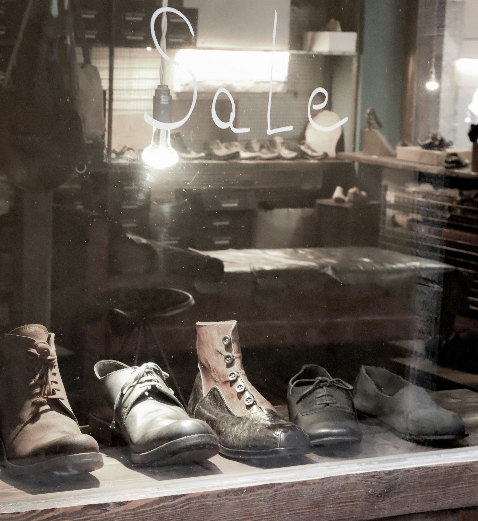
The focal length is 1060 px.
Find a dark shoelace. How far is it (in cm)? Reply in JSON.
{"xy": [44, 375], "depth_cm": 163.9}
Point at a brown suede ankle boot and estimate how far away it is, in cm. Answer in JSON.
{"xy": [237, 400], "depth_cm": 171.8}
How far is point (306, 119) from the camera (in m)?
1.764
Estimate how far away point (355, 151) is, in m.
1.825
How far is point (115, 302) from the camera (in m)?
1.743
